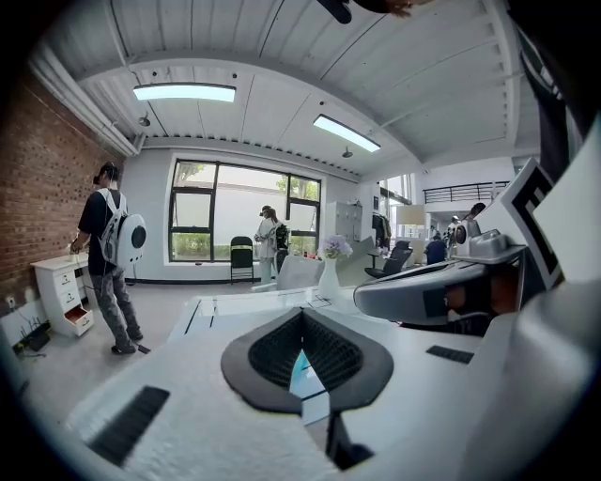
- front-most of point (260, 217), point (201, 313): point (201, 313)
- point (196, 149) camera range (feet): 7.2
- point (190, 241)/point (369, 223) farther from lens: point (369, 223)
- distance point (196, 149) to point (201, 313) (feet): 10.3
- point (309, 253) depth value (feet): 12.4
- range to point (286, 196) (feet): 11.1
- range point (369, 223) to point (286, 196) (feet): 7.7
